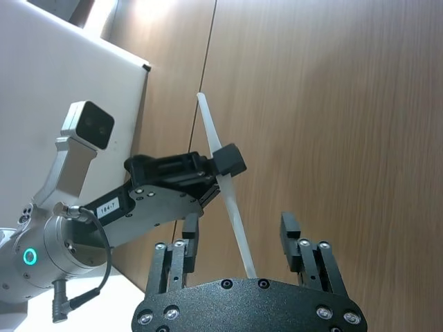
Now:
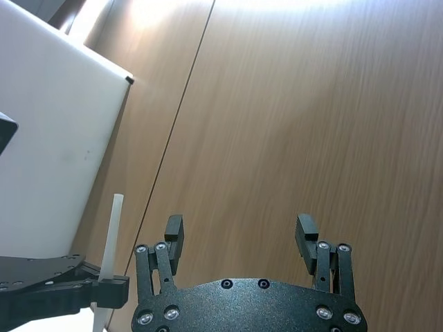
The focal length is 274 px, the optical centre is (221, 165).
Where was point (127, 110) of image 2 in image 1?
[147, 96]
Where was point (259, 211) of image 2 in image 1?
[307, 155]
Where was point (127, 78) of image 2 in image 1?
[143, 66]
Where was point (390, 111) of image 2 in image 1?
out of view
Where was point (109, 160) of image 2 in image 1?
[137, 148]
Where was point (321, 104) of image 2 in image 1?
[360, 29]
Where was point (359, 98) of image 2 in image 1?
[406, 9]
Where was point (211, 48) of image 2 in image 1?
[226, 12]
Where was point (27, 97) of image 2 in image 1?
[52, 93]
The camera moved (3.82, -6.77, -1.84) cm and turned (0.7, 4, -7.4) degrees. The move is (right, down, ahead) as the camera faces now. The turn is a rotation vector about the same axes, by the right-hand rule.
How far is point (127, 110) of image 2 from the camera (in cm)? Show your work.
Same point in image 1: (147, 96)
Lens distortion: small
Corrected for the turn = (147, 96) rotated by (-0.7, -4, 7.4) degrees = (136, 88)
Parallax in y = 88 - 110 = -22 px
Pixels from centre = 88 - 165 = -77 px
Depth = (focal length * move down - pixels from centre * move ahead) / parallax = (274 * (-6.77) - (-77) * (-1.84)) / (-22) = (-1854.98 - 141.68) / (-22) = -1996.66 / (-22) = 90.8 cm
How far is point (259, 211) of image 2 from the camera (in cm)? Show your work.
Same point in image 1: (307, 155)
Lens distortion: small
Corrected for the turn = (307, 155) rotated by (-0.7, -4, 7.4) degrees = (287, 168)
Parallax in y = 168 - 211 = -43 px
Pixels from centre = 168 - 165 = 3 px
Depth = (focal length * move down - pixels from centre * move ahead) / parallax = (274 * (-6.77) - 3 * (-1.84)) / (-43) = (-1854.98 - (-5.52)) / (-43) = -1849.46 / (-43) = 43.0 cm
